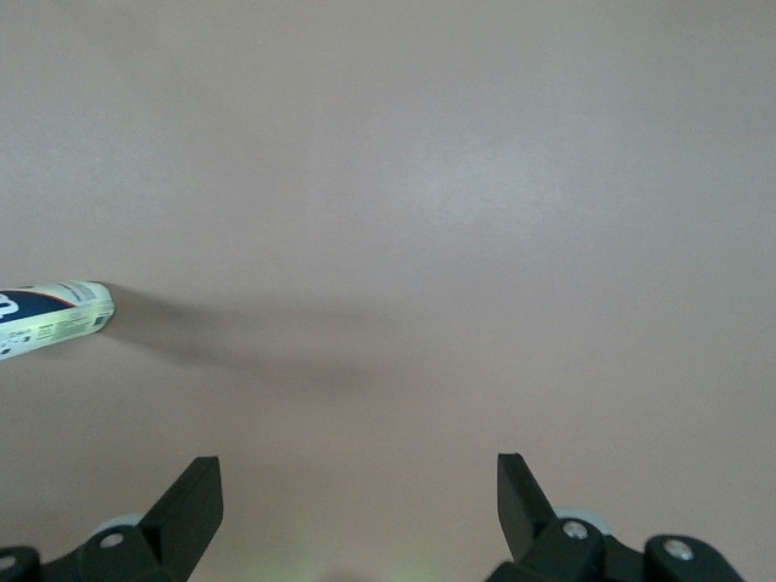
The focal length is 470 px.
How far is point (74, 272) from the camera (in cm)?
64.4
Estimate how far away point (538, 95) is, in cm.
59.4
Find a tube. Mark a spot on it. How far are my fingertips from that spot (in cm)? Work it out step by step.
Where the fingertips would meet: at (359, 463), depth ≈ 16.4 cm
Tube: at (55, 318), depth ≈ 53.5 cm
Ahead = object depth − fingertip depth = 53.5 − 16.4 = 37.1 cm
Right of the fingertips ≈ -37.6 cm
Down from the fingertips ≈ -3.0 cm
Straight-line distance = √(ahead² + right² + down²) = √(37.1² + (-37.6)² + (-3.0)²) = 52.9 cm
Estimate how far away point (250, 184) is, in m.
0.621
